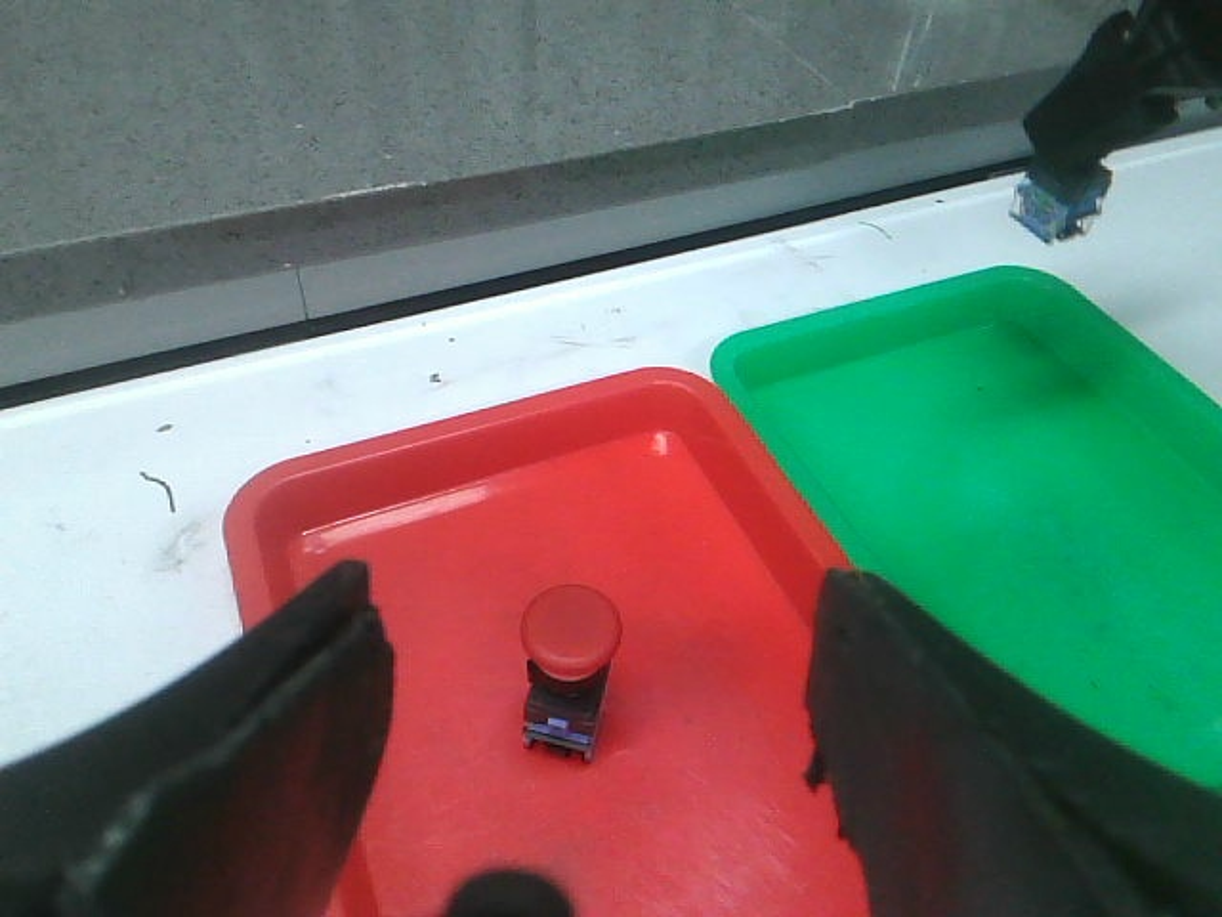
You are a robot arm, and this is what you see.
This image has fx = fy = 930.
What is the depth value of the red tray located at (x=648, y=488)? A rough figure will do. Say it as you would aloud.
Twenty inches
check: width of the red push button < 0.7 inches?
No
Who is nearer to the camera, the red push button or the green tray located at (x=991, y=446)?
The red push button
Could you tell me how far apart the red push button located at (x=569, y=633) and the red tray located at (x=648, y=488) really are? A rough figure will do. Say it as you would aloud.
Six inches
